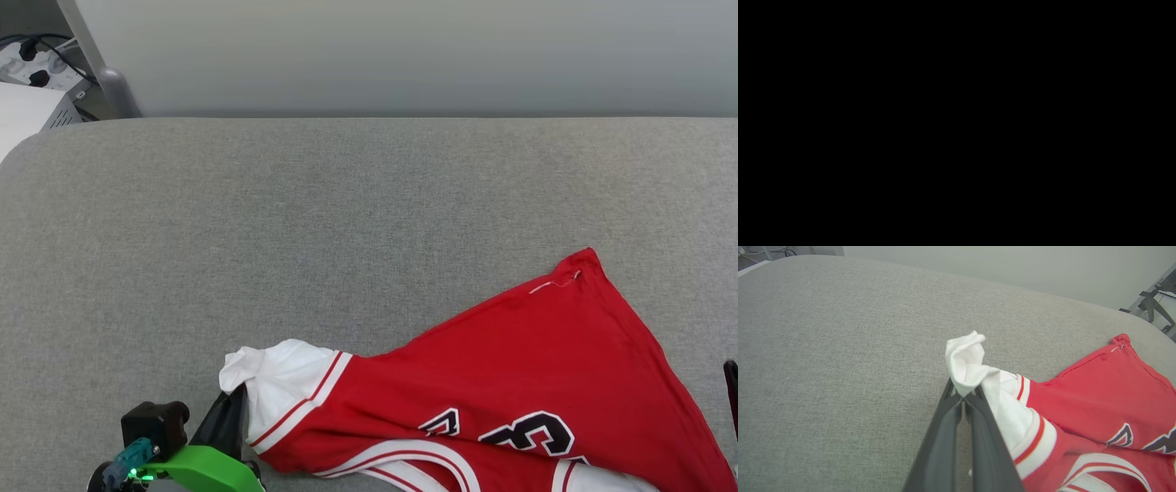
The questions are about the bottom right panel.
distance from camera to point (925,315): 24.9 centimeters
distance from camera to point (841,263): 31.5 centimeters
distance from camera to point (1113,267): 57.1 centimeters
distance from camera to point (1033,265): 57.7 centimeters
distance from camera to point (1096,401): 19.2 centimeters
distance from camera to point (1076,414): 17.1 centimeters
